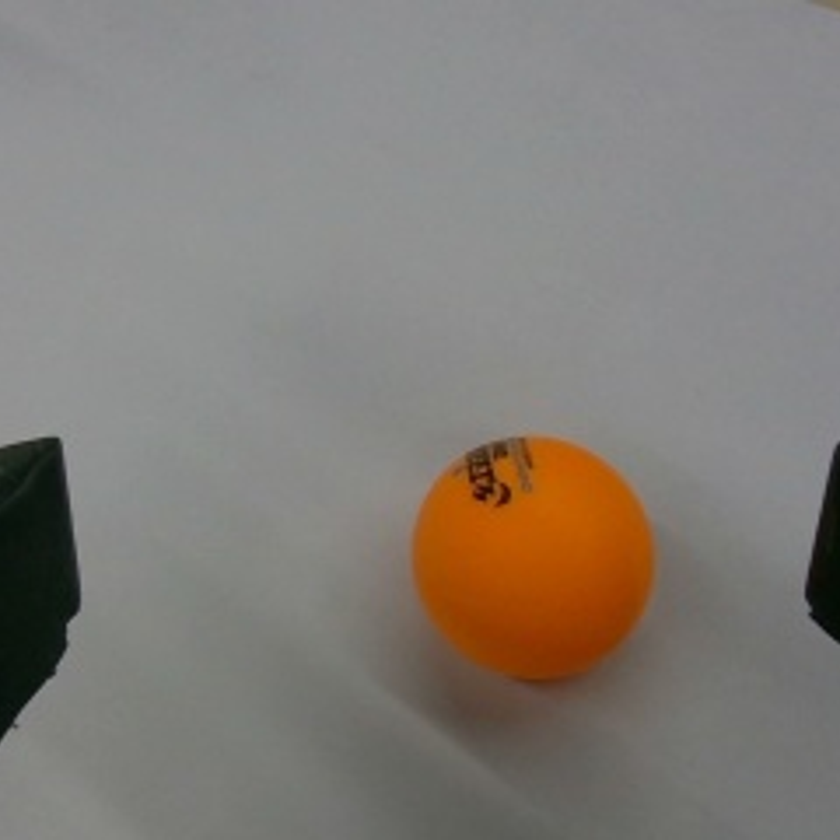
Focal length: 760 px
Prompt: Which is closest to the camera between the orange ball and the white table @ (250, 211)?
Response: The orange ball.

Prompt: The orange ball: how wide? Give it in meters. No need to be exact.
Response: 0.04 metres.

